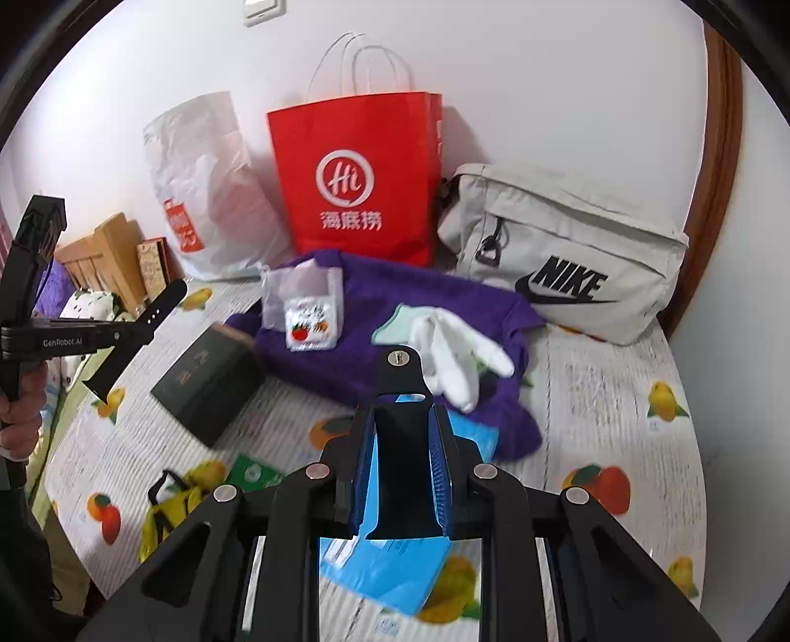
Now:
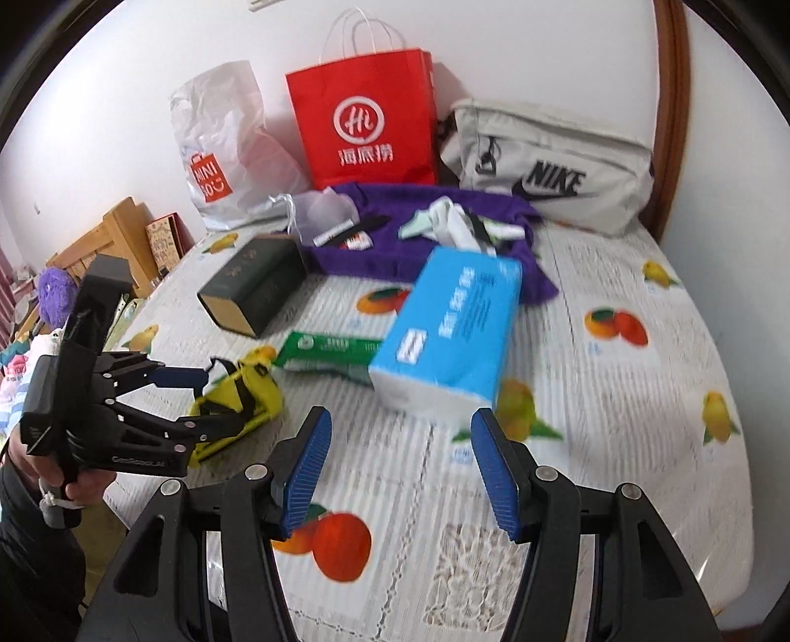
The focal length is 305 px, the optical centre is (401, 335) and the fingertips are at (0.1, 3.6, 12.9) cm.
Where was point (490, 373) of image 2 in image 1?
[419, 590]
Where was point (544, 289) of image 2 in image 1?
[525, 440]
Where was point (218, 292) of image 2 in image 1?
[167, 400]
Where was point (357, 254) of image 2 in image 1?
[316, 368]
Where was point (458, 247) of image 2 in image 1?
[437, 376]
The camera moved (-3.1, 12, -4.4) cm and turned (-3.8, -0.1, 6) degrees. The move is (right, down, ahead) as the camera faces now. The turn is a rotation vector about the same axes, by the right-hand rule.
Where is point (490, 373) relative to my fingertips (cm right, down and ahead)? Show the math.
Same point in image 1: (419, 590)
Lens distortion: too large to triangulate
Depth by eye: about 19.0 cm
Right of the camera: about 5.7 cm
Down from the camera: about 2.4 cm
Offset = (right, down, depth) - fingertips = (5.7, 2.4, 19.0) - (0.1, 3.6, 12.9) = (5.6, -1.2, 6.1) cm
Would closing now pinch that exact spot? no
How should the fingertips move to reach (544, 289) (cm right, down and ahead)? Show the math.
Same point in image 1: (525, 440)
Lens distortion: too large to triangulate
Depth by eye: about 30.8 cm
Right of the camera: about 15.8 cm
Down from the camera: about -5.1 cm
Offset = (right, down, depth) - fingertips = (15.8, -5.1, 30.8) - (0.1, 3.6, 12.9) = (15.7, -8.7, 17.9) cm
Would closing now pinch that exact spot? no
